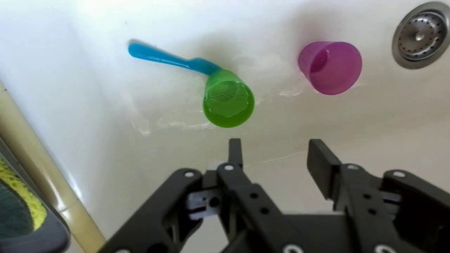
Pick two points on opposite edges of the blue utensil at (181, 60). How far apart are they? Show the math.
Physical size ≈ 14.5 cm
Opposite edges: (128, 48), (219, 70)
Size in the image = √((219 − 128)² + (70 − 48)²) = 94 px
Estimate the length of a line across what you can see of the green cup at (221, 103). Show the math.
Physical size ≈ 7.7 cm
Opposite edges: (207, 118), (243, 82)
Size in the image = √((243 − 207)² + (118 − 82)²) = 51 px
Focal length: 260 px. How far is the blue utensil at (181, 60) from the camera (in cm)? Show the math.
Distance = focal length × physical size ÷ size in the image = 260 × 14.5 ÷ 94 = 40.1 cm
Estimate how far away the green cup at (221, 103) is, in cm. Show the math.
Distance = focal length × physical size ÷ size in the image = 260 × 7.7 ÷ 51 = 39.3 cm
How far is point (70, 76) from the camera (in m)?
0.348
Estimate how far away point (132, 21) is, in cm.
38.7
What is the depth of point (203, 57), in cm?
42.2
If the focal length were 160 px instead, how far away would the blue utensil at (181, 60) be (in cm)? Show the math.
Distance = focal length × physical size ÷ size in the image = 160 × 14.5 ÷ 94 = 24.7 cm
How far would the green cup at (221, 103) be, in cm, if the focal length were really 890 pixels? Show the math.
Distance = focal length × physical size ÷ size in the image = 890 × 7.7 ÷ 51 = 134.4 cm
